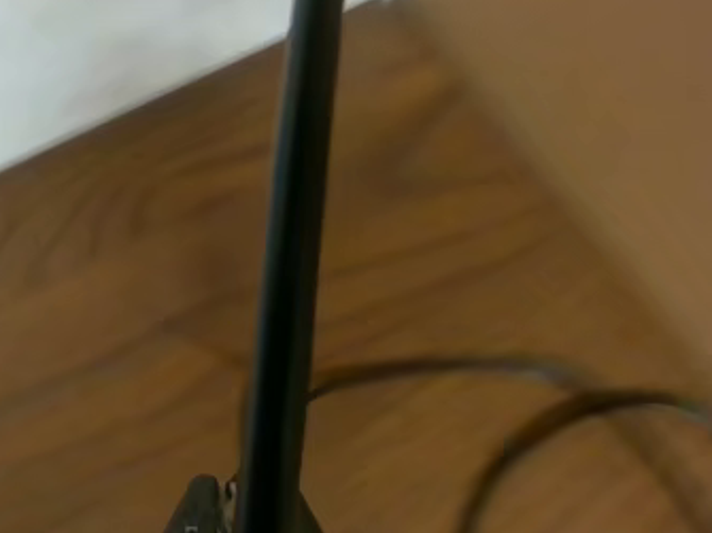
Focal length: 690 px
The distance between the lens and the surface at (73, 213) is 0.31 meters.
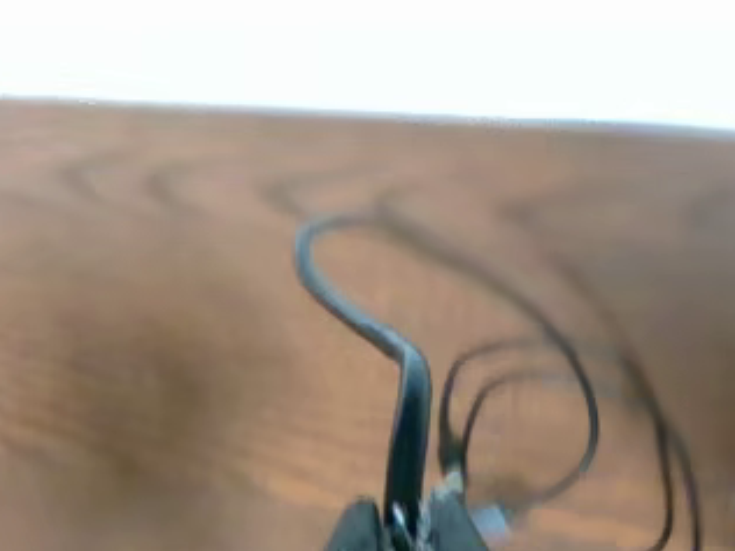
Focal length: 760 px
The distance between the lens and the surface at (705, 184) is 0.57 meters.
